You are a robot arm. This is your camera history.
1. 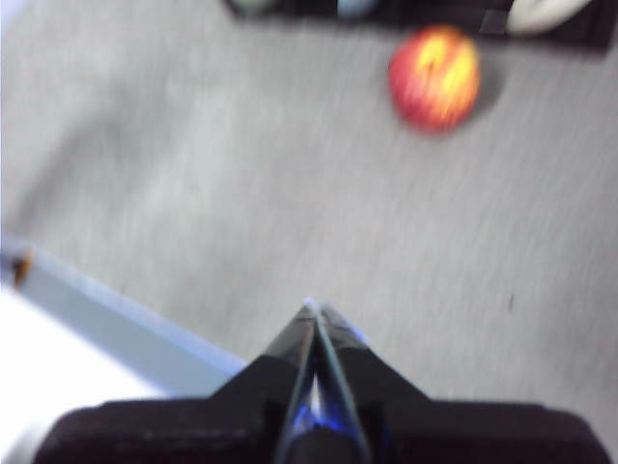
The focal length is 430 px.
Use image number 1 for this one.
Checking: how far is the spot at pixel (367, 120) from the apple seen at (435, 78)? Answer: 0.094 m
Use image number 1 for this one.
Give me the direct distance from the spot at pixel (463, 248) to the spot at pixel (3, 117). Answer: 0.663 m
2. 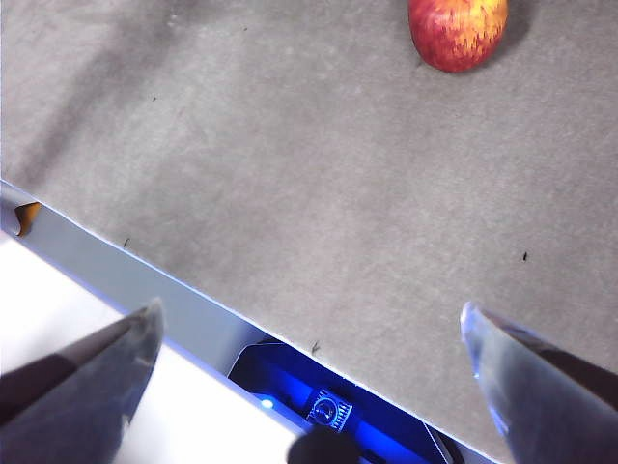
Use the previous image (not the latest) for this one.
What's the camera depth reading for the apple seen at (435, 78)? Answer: 0.329 m
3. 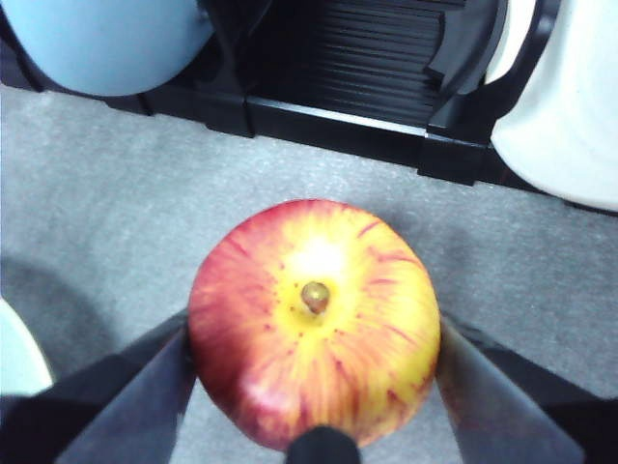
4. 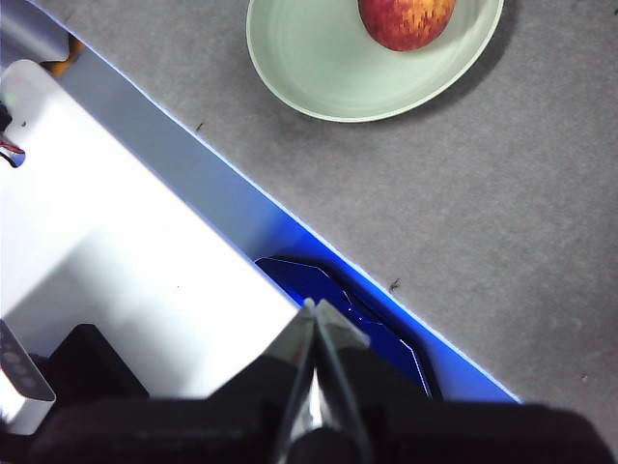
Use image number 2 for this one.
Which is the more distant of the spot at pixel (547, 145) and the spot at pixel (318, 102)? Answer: the spot at pixel (318, 102)
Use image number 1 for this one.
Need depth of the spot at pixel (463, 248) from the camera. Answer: 0.336 m
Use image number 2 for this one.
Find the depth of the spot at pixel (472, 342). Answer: 0.128 m
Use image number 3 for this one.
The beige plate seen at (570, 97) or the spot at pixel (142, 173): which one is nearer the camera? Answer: the beige plate seen at (570, 97)
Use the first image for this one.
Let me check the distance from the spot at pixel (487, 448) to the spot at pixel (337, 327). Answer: 0.064 m
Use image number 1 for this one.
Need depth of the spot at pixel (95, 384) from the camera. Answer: 0.406 m
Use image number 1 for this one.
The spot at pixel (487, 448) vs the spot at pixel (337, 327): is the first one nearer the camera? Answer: yes
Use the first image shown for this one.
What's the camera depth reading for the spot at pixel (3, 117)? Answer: 0.630 m
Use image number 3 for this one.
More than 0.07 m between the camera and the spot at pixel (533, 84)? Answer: yes
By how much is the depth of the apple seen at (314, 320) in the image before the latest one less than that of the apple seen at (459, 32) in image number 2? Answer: 0.204 m
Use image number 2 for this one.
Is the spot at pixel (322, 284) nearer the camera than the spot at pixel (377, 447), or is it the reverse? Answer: the spot at pixel (322, 284)
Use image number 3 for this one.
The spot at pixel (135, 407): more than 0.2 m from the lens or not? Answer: no
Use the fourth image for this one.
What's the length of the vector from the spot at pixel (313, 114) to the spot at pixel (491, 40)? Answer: 0.145 m
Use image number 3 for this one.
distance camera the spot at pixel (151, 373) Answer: 0.094 m
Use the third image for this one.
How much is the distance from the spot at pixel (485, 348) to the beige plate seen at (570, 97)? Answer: 0.090 m
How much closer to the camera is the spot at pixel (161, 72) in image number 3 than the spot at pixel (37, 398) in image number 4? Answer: 0.135 m
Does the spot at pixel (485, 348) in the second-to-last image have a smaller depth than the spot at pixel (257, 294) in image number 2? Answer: yes
